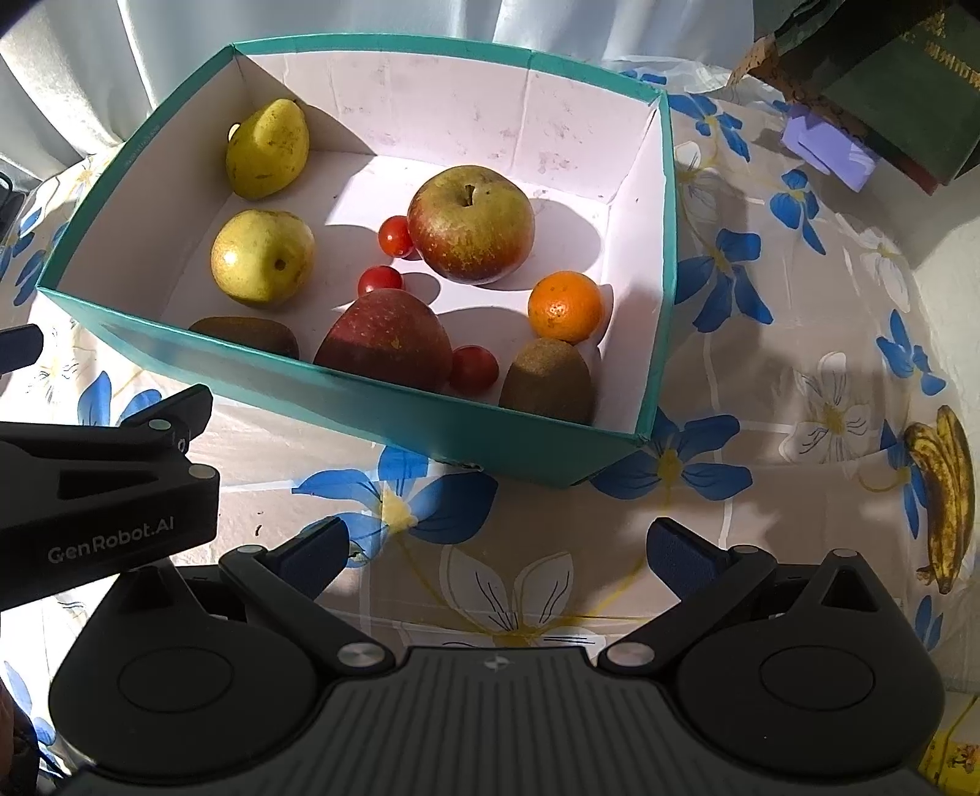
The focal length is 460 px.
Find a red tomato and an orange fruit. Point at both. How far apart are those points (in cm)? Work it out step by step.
Red tomato: at (392, 236), depth ≈ 25.3 cm
Orange fruit: at (566, 299), depth ≈ 23.1 cm
Gap in the image plane ≈ 10.8 cm
Depth gap = 25.3 - 23.1 = 2.2 cm
Straight-line distance = sqrt(gap in the image plane^2 + depth gap^2) = sqrt(10.8^2 + 2.2^2) = 11.0 cm
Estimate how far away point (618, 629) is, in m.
0.22
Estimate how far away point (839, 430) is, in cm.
26.5
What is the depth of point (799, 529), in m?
0.24
